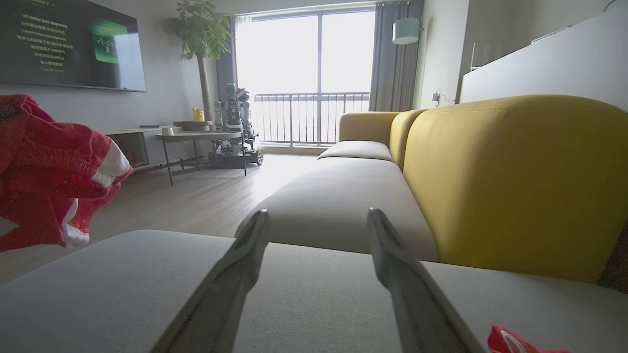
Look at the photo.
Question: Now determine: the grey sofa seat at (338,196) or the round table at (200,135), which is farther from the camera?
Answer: Of the grey sofa seat at (338,196) and the round table at (200,135), the one with the larger depth is the round table.

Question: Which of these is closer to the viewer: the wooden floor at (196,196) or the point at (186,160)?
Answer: In the depth comparison of the wooden floor at (196,196) and the point at (186,160), the closer one is the wooden floor at (196,196).

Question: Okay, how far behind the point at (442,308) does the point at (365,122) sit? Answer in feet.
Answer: The depth of the point at (365,122) exceeds that of the point at (442,308) by 8.3 feet.

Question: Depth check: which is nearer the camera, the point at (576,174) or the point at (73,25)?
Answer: For the point at (576,174) versus the point at (73,25), closer to the camera is the point at (576,174).

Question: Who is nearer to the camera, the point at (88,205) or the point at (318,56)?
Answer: Of the point at (88,205) and the point at (318,56), the lower depth value goes to the point at (88,205).

